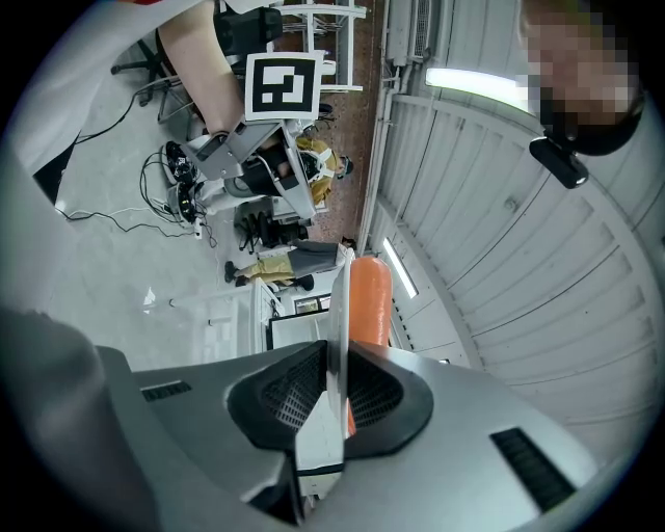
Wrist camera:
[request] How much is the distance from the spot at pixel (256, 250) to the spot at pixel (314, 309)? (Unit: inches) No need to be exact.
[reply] ~91 inches
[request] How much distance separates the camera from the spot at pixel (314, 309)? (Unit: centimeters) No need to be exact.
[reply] ~439 centimeters
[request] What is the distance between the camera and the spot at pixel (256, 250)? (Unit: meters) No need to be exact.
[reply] ~3.01 meters
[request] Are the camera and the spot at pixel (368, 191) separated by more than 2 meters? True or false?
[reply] true
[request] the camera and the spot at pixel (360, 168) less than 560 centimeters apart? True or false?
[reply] true
